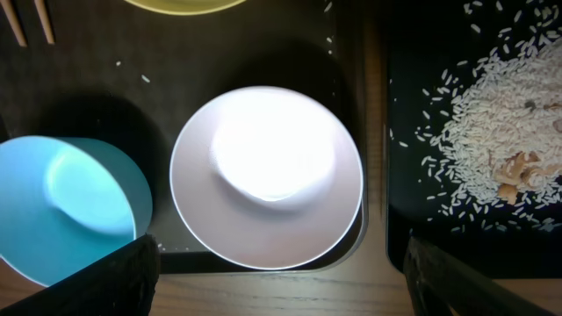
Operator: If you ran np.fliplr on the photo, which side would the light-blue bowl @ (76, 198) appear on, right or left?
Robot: right
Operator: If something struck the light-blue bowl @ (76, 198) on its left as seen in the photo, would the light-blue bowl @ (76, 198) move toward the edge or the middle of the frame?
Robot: the middle
